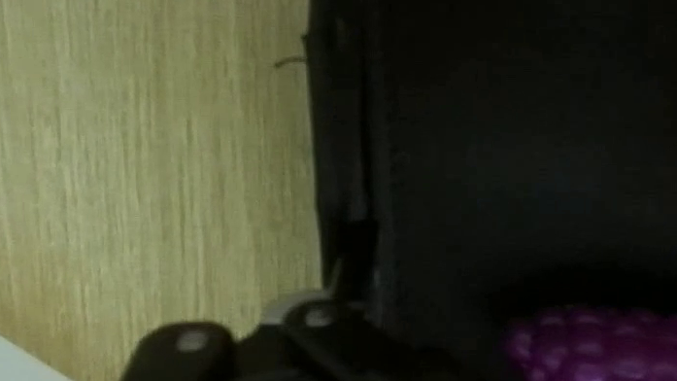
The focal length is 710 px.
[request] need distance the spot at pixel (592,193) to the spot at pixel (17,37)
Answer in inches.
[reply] Approximately 6.8 inches.
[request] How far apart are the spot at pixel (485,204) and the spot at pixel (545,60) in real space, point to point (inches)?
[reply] Close to 1.8 inches.
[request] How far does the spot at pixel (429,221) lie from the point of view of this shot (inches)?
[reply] I'd estimate 8.6 inches.
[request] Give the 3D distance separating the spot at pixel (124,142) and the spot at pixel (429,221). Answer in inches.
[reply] Approximately 3.7 inches.
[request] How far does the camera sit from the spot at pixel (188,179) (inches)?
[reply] 8.8 inches from the camera.
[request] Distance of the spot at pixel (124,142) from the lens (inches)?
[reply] I'd estimate 8.7 inches.
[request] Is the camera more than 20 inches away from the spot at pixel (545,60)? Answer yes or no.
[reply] No
